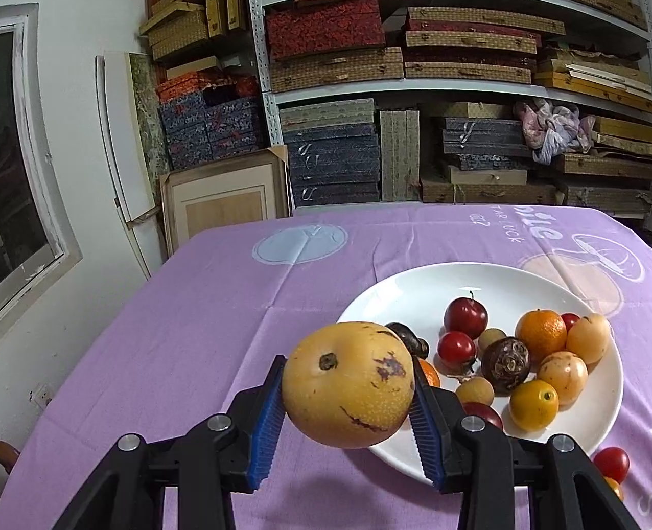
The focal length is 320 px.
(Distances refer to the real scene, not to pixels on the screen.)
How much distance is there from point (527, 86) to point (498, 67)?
0.470ft

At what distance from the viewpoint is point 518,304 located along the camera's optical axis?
0.947 feet

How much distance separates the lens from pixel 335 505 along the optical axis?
0.537 feet

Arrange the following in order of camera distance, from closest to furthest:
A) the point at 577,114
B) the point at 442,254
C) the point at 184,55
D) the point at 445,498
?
the point at 445,498, the point at 442,254, the point at 577,114, the point at 184,55

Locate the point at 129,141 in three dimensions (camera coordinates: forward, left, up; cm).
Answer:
(117.5, 92.3, 58.5)

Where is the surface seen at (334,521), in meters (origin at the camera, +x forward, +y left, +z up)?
(0.153, -0.002, -0.164)

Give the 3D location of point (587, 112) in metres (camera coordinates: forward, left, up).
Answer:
(0.918, -1.150, 0.720)

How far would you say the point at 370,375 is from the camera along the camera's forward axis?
0.084m

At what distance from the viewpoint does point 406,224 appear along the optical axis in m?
0.546

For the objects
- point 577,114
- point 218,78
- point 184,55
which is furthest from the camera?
point 218,78

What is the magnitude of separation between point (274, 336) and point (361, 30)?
1101mm

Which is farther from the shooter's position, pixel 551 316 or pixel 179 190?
pixel 179 190

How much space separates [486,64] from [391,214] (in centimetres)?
92.7

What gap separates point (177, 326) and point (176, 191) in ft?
3.880

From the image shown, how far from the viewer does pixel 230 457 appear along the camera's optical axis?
6.4 centimetres

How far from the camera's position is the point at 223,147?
4.497 ft

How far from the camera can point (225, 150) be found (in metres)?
1.375

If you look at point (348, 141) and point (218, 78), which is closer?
point (348, 141)

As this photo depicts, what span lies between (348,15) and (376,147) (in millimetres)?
568

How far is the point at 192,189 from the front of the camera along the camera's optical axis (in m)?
1.327

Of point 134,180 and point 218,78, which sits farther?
point 218,78

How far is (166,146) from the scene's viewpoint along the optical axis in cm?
141.2

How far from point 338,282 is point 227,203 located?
1049 millimetres
